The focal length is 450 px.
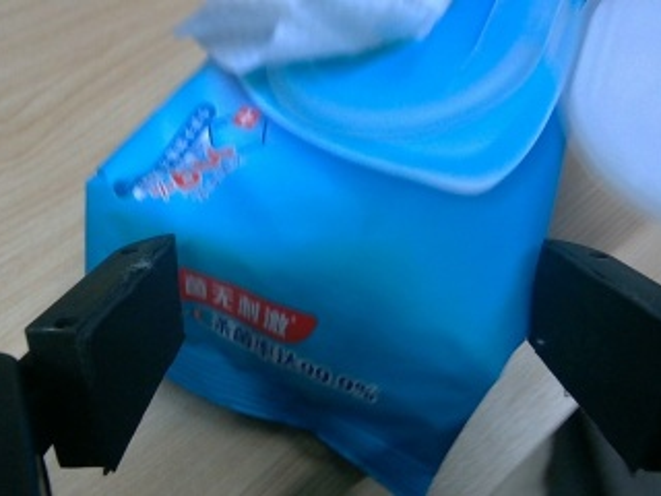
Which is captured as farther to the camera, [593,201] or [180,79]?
[180,79]

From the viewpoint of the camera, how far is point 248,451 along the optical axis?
0.454ft

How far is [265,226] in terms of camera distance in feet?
0.339

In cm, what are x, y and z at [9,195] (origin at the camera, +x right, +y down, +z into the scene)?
(-13.6, -2.2, 18.4)

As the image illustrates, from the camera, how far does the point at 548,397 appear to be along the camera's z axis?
0.477 ft

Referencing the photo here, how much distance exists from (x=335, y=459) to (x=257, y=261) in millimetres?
76

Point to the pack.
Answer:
(341, 236)

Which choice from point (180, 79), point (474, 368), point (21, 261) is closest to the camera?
point (474, 368)

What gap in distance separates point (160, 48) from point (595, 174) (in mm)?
213

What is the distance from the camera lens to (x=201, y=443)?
0.139m

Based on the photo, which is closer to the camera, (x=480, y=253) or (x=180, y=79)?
(x=480, y=253)

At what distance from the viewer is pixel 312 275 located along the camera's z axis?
0.299ft

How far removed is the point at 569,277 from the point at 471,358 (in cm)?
2.4

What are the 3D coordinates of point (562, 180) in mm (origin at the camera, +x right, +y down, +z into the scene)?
(94, -27, 185)

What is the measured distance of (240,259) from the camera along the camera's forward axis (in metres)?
0.095

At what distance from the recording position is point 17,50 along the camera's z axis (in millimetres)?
227

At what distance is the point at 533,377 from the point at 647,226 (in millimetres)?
81

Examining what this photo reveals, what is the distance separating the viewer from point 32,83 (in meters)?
0.215
